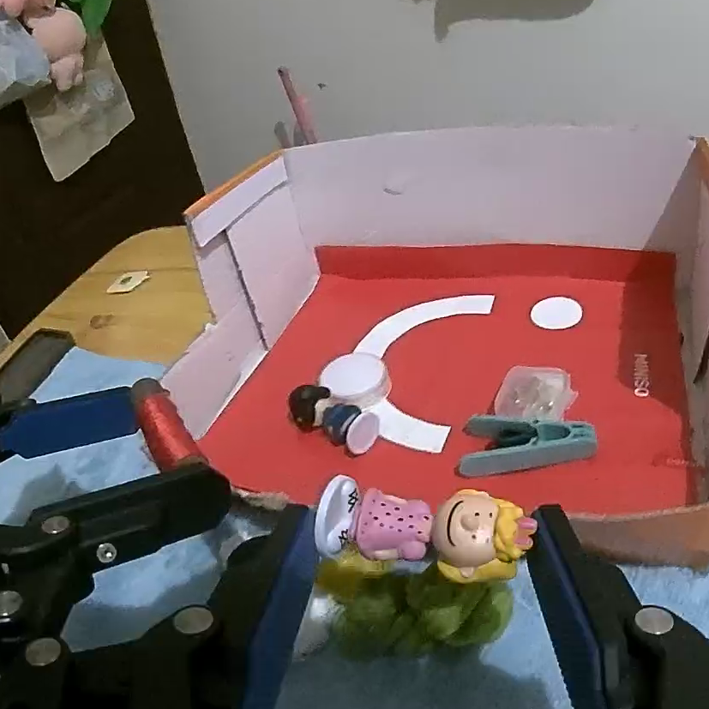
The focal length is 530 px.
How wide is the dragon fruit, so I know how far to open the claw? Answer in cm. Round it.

Can't see any dragon fruit

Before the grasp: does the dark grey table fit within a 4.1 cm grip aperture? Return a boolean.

Can't see any dark grey table

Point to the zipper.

Not in the image

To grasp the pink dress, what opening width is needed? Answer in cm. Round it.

~2 cm

